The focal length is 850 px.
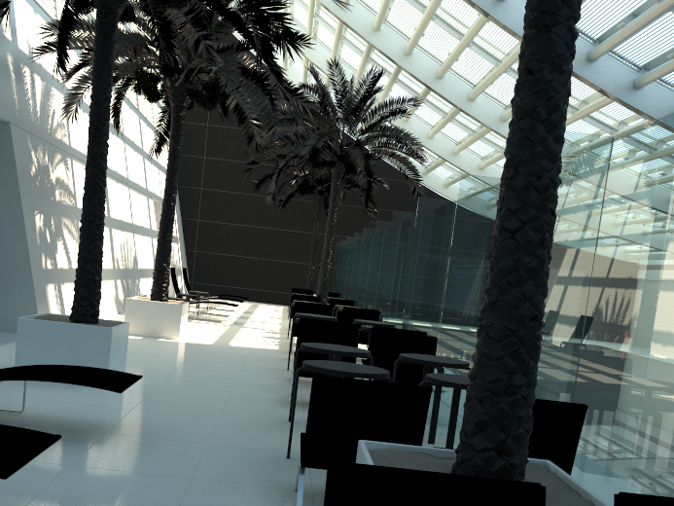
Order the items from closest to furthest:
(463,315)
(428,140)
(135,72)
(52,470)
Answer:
(52,470) < (463,315) < (135,72) < (428,140)

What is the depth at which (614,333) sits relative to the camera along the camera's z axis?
565 cm

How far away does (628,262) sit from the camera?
5612mm

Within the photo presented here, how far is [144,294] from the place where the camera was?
23127 mm

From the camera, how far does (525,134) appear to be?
387 centimetres

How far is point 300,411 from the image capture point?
29.0 ft

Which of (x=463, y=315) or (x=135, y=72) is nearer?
(x=463, y=315)

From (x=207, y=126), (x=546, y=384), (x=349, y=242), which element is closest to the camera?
(x=546, y=384)

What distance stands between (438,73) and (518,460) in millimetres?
18585

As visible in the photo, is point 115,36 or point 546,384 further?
point 115,36

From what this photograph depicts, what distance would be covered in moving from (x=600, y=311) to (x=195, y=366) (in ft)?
22.4

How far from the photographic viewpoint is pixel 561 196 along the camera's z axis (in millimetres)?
6233

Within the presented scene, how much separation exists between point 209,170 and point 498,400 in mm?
31055

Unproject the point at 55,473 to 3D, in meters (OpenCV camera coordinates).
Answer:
(-1.81, 1.41, 5.25)

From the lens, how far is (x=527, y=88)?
389 cm

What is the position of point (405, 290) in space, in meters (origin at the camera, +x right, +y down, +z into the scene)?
(1.17, 0.66, 14.72)

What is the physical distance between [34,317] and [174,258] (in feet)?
69.7

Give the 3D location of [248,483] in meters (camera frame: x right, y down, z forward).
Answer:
(-0.60, 1.56, 5.60)

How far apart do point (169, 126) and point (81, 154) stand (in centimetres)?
221

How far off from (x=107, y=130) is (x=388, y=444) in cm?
637

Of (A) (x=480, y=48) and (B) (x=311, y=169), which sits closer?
(A) (x=480, y=48)

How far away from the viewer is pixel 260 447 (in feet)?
22.3

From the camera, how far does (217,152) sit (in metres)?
34.1
